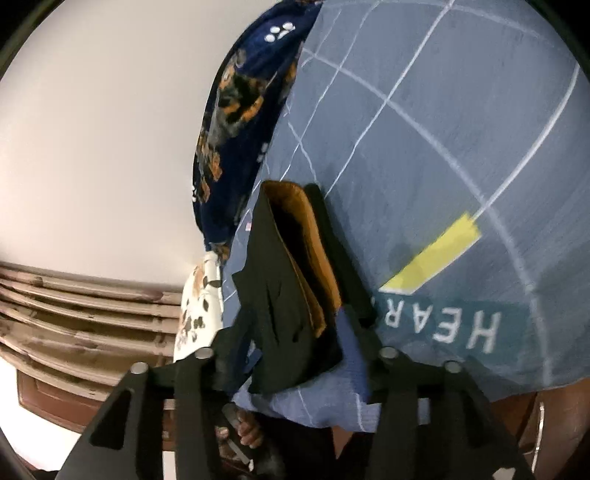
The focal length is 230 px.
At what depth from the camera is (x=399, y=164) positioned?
13.8cm

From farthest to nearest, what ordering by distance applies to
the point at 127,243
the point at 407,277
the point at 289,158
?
the point at 127,243 → the point at 289,158 → the point at 407,277

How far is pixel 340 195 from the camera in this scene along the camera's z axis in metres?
0.20

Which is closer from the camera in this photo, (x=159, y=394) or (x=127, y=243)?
(x=159, y=394)

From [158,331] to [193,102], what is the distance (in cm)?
107.4

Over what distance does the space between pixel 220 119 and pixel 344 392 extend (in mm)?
503

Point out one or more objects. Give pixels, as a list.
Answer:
- pants (291, 307)

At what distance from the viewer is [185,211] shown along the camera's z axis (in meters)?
0.78

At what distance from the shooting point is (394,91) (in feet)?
0.44

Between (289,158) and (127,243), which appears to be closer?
(289,158)

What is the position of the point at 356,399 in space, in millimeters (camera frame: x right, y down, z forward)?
(46, 110, 138)

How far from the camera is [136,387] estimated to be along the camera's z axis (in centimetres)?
5.4

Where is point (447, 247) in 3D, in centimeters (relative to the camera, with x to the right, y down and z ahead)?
(8.4, -0.2, 10.4)

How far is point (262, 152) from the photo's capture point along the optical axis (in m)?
0.46

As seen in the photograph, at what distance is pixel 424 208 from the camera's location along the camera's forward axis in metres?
0.12

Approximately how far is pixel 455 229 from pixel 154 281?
135.6 cm

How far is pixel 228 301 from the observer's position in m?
0.67

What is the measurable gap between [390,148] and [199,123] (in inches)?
22.83
